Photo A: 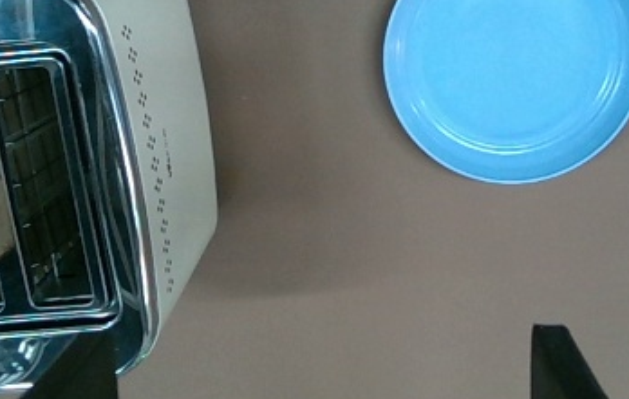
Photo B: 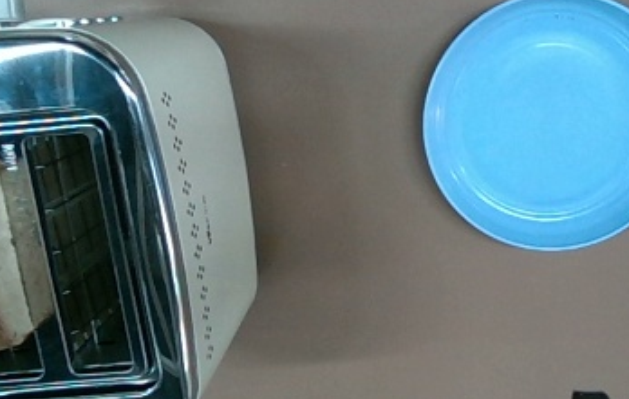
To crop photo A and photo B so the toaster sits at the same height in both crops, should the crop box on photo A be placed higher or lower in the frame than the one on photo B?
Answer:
Higher.
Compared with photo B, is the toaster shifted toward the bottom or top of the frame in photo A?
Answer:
Top.
